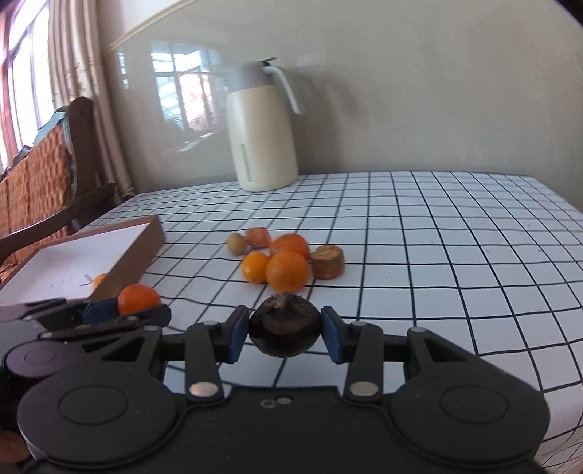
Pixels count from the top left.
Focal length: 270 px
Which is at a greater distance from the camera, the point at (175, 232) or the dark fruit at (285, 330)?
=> The point at (175, 232) is deeper.
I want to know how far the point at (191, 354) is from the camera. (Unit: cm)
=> The camera is 7.3 cm from the point at (191, 354).
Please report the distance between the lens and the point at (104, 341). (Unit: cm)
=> It's roughly 11.9 cm from the lens.
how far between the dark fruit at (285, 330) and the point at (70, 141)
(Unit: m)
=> I'd say 0.937 m.
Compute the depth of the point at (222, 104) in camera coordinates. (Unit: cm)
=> Depth: 62.6 cm.
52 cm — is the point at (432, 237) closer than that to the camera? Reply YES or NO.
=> YES
